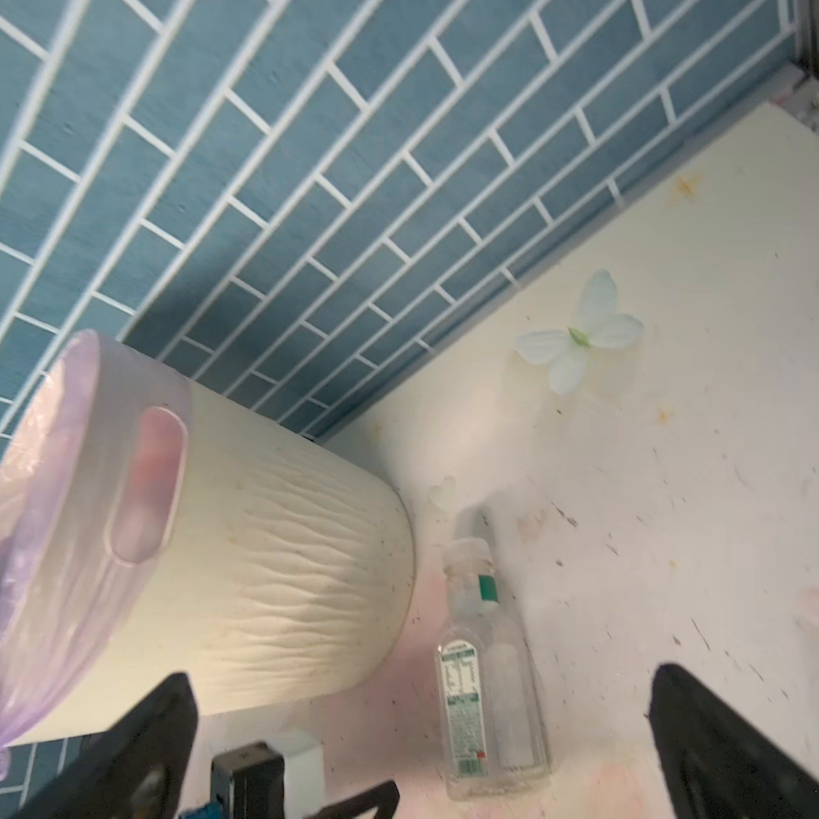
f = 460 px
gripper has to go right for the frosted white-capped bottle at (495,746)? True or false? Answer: True.
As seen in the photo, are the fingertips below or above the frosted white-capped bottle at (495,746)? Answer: In the photo, the fingertips are above the frosted white-capped bottle at (495,746).
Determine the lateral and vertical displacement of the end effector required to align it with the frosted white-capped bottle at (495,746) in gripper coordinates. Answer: Move the gripper 5.2 centimetres to the right and 21.6 centimetres down.
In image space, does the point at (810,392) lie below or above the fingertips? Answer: In the camera image, the point at (810,392) is above the fingertips.
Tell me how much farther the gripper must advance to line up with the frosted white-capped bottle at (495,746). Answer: 11.7 centimetres along the approach axis.
